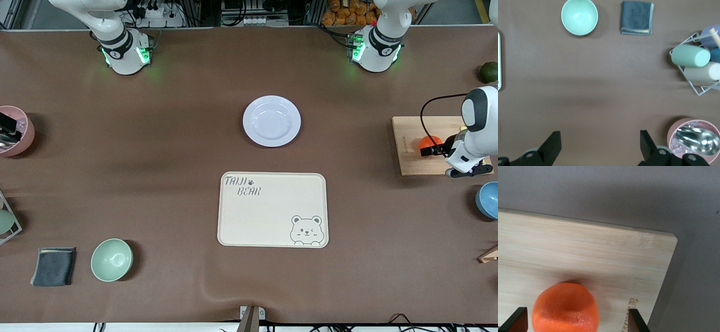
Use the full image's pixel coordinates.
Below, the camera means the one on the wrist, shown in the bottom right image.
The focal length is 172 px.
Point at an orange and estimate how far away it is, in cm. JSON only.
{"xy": [565, 317], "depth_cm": 16.5}
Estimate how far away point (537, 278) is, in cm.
21.2
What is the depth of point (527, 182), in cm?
17.8
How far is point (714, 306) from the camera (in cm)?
22.2
